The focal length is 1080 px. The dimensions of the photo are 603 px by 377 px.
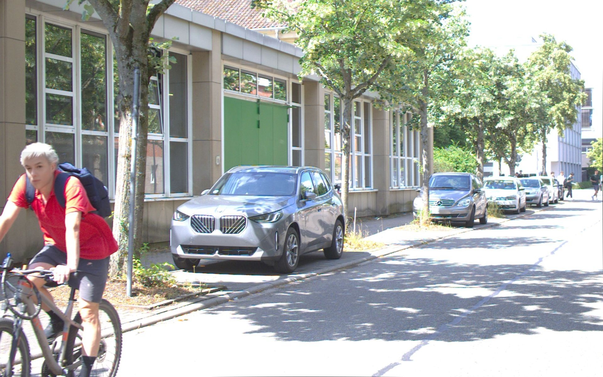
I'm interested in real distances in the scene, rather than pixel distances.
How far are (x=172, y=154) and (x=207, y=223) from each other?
5978 millimetres

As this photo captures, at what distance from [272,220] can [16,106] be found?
4.13 metres

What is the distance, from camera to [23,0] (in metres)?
16.0

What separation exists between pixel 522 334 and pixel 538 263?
827 cm

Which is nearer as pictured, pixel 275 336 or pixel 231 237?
pixel 275 336

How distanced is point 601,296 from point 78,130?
30.5 ft

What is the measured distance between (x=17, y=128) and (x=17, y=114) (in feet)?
0.70

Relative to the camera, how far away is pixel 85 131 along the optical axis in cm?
1863

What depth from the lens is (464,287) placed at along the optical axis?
14.6m

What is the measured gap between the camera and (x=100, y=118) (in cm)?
1927

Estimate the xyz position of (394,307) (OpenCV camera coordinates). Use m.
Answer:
(1.11, 1.42, 12.51)

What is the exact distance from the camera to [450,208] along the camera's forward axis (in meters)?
30.9

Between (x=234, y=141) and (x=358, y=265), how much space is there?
742 centimetres

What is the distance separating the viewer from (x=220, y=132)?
2305cm

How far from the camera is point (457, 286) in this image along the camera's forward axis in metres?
14.7

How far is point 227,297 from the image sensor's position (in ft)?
43.7

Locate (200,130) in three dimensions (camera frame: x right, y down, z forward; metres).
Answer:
(-2.13, -1.16, 23.10)

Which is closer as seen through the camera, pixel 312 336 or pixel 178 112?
pixel 312 336

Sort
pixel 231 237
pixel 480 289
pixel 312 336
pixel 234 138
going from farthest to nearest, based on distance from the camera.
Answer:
1. pixel 234 138
2. pixel 231 237
3. pixel 480 289
4. pixel 312 336

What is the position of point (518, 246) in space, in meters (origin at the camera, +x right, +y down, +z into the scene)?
(4.68, 1.30, 22.96)

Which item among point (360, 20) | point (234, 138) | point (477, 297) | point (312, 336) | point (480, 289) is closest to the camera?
point (312, 336)

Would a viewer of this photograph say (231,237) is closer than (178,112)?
Yes

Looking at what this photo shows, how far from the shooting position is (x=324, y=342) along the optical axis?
9.88 meters
